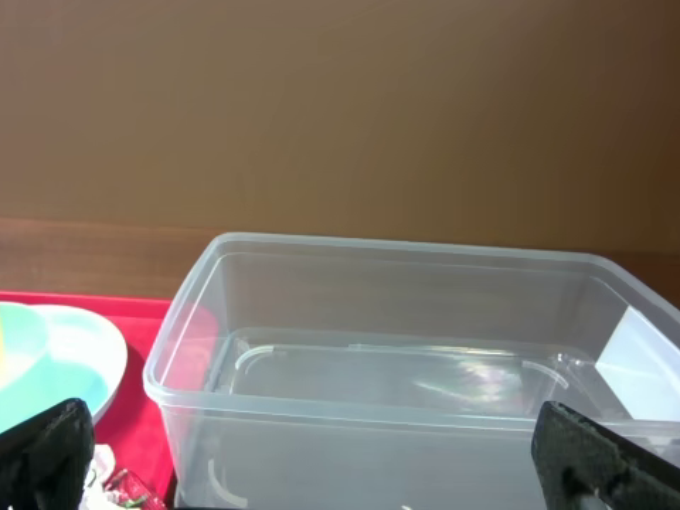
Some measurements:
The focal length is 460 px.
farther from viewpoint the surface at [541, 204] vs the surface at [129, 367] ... The surface at [541, 204]
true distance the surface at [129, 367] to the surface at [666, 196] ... 65 centimeters
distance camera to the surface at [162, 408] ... 21 centimeters
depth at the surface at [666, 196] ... 60 centimeters
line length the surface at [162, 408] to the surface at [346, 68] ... 44 centimeters
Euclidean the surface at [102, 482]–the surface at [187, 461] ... 7 centimeters
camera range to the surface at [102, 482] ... 26 centimeters
